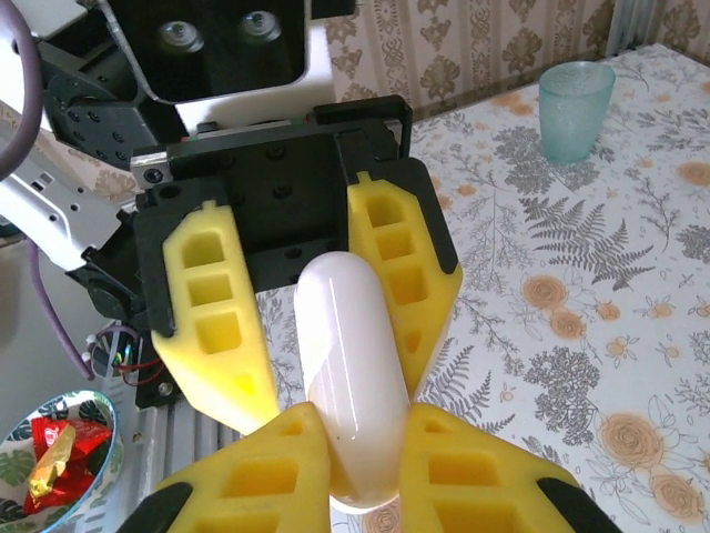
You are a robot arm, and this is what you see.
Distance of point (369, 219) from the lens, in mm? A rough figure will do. 129 mm.
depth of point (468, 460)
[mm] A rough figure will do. 70 mm.
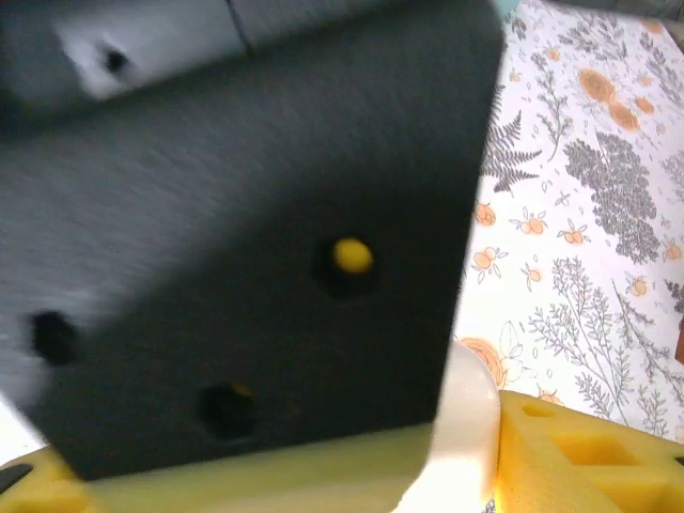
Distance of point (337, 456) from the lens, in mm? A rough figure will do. 62 mm.
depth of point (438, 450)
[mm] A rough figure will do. 69 mm.
